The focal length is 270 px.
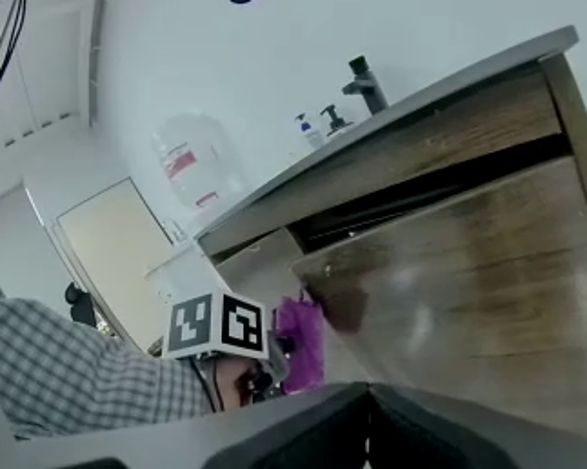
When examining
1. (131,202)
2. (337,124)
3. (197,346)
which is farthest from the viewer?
(131,202)

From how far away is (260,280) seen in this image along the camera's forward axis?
2.009 ft

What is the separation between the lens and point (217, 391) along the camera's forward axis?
0.241 m

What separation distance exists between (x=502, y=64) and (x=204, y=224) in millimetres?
1312

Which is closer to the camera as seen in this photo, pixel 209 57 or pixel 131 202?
pixel 209 57

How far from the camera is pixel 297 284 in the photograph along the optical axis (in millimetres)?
516

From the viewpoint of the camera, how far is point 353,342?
0.411 metres

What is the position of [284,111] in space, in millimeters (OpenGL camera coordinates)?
(-45, 441, -962)

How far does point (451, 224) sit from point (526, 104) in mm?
122

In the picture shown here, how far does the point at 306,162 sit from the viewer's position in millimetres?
318

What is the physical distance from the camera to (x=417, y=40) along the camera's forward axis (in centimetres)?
54.0

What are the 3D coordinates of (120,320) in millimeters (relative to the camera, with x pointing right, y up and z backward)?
(-1766, -824, -2598)

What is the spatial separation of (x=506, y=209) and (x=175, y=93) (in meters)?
1.708

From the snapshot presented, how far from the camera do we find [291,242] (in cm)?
45.6

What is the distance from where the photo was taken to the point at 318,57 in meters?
0.754

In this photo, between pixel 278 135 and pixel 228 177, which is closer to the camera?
pixel 278 135

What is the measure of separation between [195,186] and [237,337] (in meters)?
1.210

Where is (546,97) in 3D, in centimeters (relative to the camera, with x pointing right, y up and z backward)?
(17.1, 10.4, -13.0)

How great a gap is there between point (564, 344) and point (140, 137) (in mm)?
2648

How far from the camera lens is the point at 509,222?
18.5 cm

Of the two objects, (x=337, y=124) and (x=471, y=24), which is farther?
(x=337, y=124)

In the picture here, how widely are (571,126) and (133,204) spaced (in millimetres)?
3438

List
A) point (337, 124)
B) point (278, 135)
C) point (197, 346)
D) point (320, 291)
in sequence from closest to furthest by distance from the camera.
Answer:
1. point (197, 346)
2. point (320, 291)
3. point (337, 124)
4. point (278, 135)
